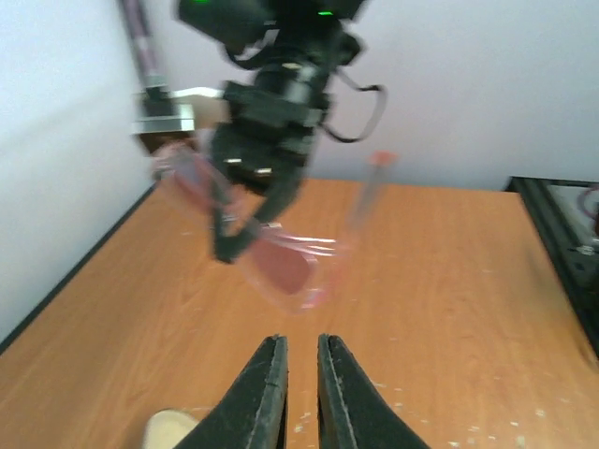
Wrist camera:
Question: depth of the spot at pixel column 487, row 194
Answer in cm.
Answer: 68.9

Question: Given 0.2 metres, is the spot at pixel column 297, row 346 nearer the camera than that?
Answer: No.

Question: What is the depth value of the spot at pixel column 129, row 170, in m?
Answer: 0.728

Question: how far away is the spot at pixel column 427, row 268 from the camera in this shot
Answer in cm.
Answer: 54.0

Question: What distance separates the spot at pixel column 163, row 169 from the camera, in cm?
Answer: 25.7

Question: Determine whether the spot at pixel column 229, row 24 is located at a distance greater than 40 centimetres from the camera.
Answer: No.

